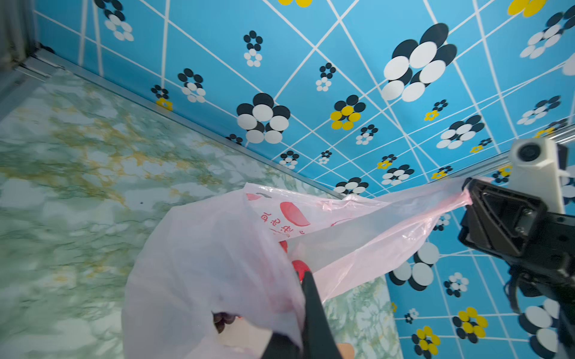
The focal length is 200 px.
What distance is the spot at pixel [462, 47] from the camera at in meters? about 0.437 m
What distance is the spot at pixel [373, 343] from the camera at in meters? about 0.641 m
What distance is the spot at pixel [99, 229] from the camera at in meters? about 0.335 m
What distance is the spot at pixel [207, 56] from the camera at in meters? about 0.433 m
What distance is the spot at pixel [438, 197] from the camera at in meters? about 0.221 m
